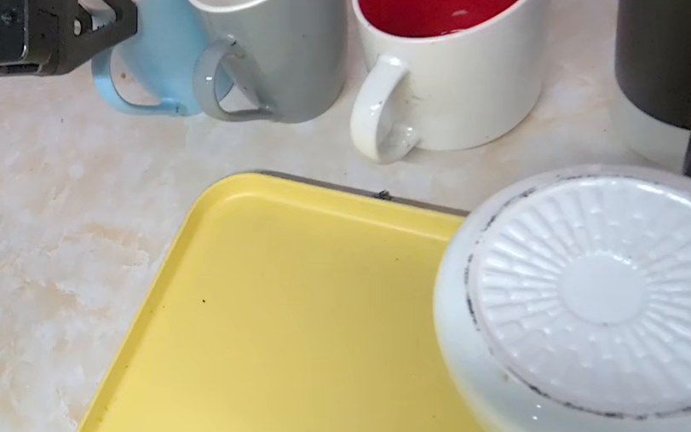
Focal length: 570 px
[INFO] depth offset pixel (382,237) relative to the white mug @ (620,327) (inches): 5.1
[INFO] estimated 3D distance, pixel (415,355) to the white mug @ (620,327) (inches): 4.3
[INFO] line length pixel (221,198) to pixel (264,112) (inches): 2.2
[INFO] pixel (354,193) z-depth (inches): 13.5
[INFO] pixel (264,112) depth value (inches): 13.6
[INFO] spatial distance pixel (467,157) to pixel (354,193) (inches): 2.4
